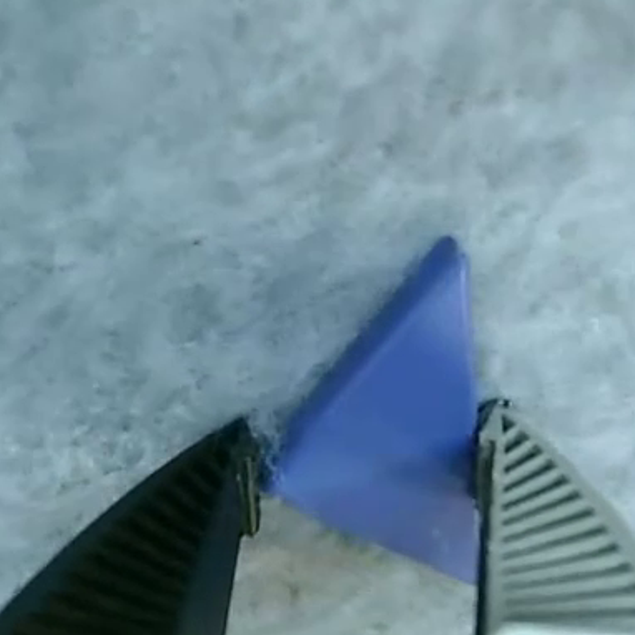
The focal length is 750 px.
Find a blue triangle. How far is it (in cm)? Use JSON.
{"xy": [373, 459], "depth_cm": 11.7}
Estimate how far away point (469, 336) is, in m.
0.107
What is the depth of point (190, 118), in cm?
9.5
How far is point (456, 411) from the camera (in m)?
0.113
